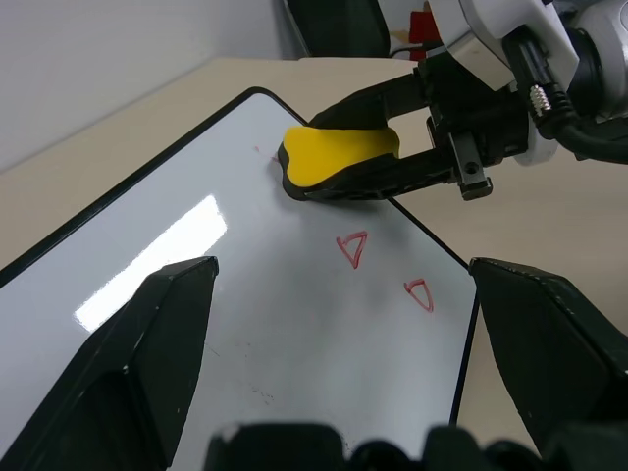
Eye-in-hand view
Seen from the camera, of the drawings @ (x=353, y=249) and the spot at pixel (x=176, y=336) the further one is the drawings @ (x=353, y=249).
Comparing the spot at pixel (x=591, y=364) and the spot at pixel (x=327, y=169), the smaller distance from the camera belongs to the spot at pixel (x=591, y=364).
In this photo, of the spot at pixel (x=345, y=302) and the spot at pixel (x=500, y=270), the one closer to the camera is the spot at pixel (x=500, y=270).
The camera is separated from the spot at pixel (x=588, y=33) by 16.5 centimeters.
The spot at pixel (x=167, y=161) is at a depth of 16.9 centimeters.
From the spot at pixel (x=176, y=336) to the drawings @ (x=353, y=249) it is 14.2 centimeters.
